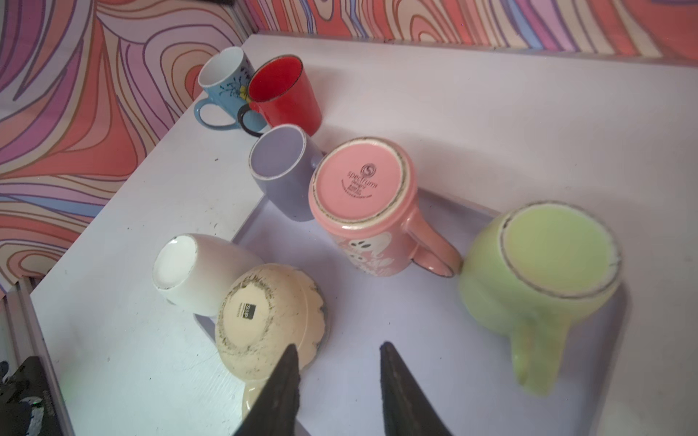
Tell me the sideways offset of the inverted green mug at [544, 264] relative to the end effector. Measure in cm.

right by 12.2 cm

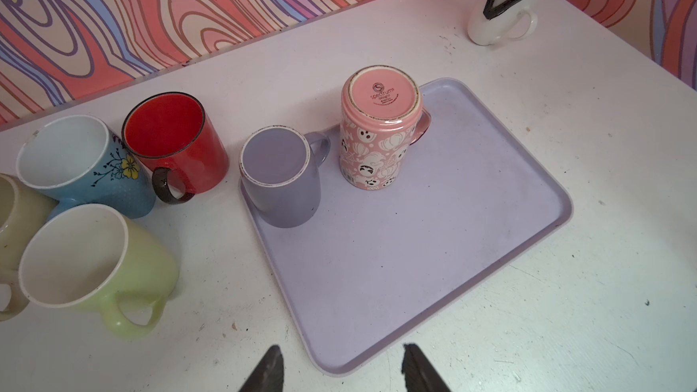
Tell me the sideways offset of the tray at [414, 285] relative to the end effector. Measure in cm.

right by 8.6 cm

